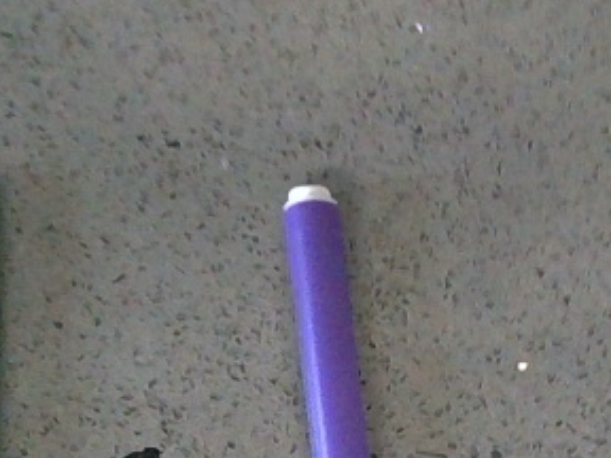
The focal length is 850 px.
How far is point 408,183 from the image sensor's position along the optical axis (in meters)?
0.245

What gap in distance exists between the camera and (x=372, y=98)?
9.97 inches

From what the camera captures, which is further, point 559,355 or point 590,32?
point 590,32

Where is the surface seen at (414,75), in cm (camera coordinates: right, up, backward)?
(3.3, 4.5, -25.3)

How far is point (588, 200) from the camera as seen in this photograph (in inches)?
9.25

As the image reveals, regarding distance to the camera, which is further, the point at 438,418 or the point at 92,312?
the point at 92,312

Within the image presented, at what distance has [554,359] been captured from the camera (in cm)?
22.4

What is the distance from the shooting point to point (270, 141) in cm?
25.5

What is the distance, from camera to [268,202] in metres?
0.250

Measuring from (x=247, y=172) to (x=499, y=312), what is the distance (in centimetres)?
8.3

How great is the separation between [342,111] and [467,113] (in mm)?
37

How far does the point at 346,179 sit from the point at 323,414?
0.227ft

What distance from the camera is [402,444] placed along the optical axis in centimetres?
22.5

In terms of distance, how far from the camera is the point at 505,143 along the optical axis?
0.798 ft

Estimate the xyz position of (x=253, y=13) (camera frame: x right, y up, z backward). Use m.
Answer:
(-0.015, 0.064, -0.266)

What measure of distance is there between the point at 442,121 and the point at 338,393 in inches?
3.36

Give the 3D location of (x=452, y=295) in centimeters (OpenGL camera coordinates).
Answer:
(4.1, -1.9, -23.4)

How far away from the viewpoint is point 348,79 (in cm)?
25.6

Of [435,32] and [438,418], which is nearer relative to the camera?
[438,418]

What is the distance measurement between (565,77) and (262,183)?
9.4 cm

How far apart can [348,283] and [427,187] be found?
3.6 cm
